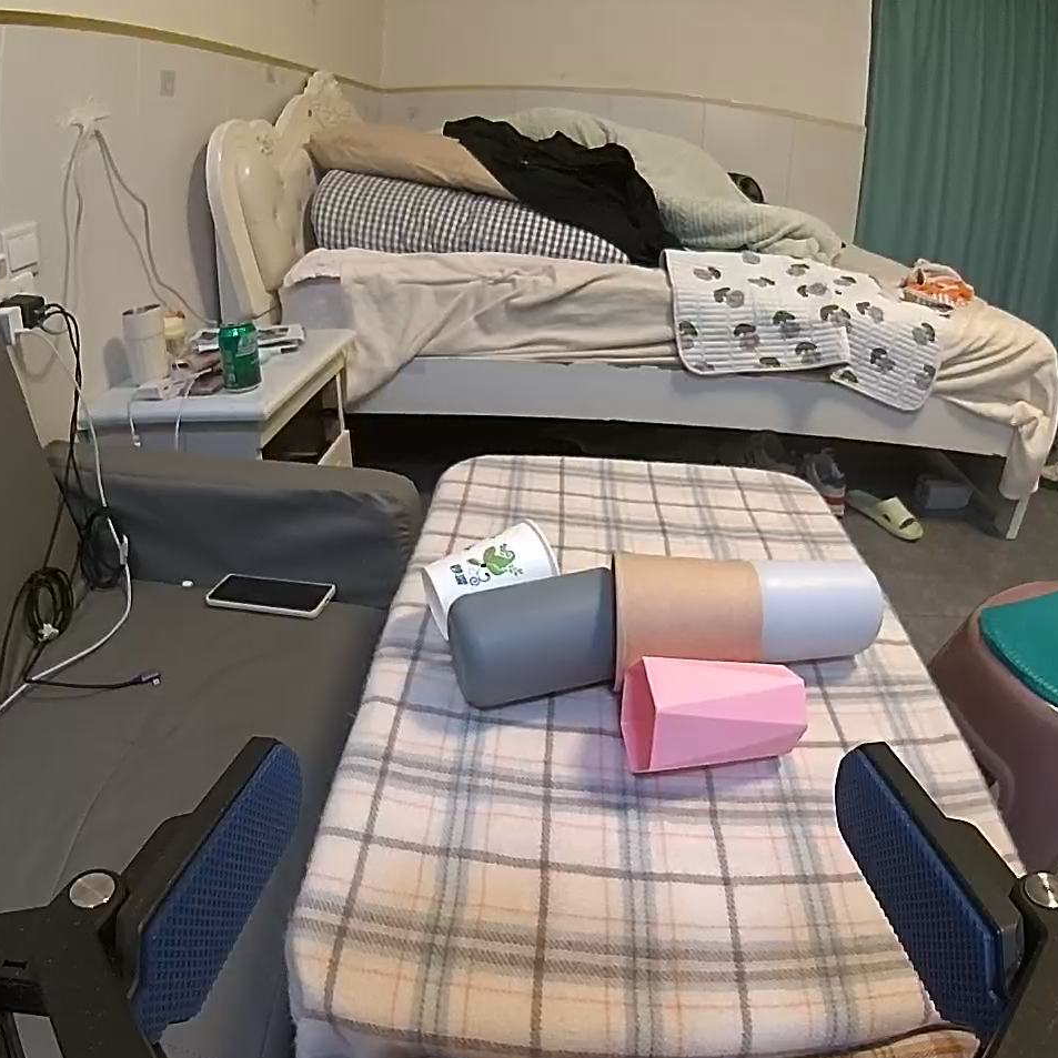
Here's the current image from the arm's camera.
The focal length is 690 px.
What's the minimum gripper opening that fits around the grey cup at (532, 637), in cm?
That'd be about 9.8 centimeters.
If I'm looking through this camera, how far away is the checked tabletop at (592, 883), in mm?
313 millimeters from the camera.
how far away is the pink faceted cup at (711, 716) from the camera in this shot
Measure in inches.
Around 13.7 inches.
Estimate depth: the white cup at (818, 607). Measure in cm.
It's about 42.8 centimeters away.
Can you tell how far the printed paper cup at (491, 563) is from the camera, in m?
I'd say 0.450 meters.
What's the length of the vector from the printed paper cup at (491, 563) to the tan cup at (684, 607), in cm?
It's about 13.3 centimeters.
